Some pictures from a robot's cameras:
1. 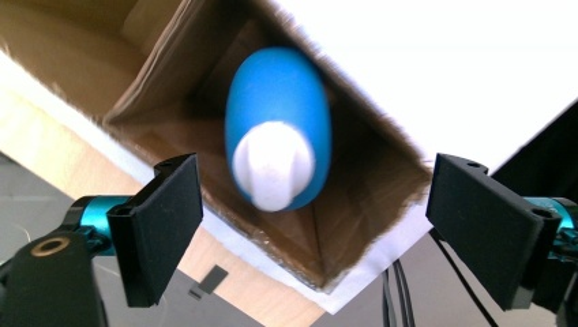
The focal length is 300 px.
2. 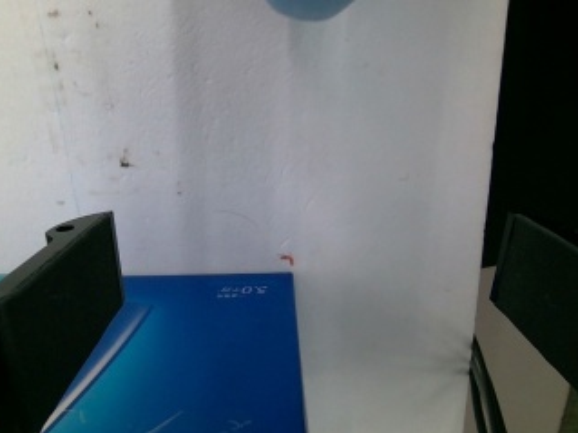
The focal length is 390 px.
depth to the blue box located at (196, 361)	7.7 in.
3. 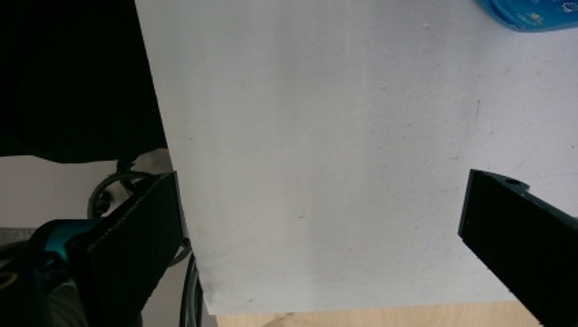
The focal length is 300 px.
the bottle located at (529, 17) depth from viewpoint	6.8 in.
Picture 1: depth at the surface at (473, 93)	11.8 in.
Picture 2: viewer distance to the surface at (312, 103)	10.5 in.
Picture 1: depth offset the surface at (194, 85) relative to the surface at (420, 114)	-1.7 in.
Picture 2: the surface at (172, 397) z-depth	6.7 in.
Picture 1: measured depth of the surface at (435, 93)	11.8 in.
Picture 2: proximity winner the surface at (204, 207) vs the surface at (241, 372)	The surface at (241, 372).
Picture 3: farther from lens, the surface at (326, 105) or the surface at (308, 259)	The surface at (308, 259).
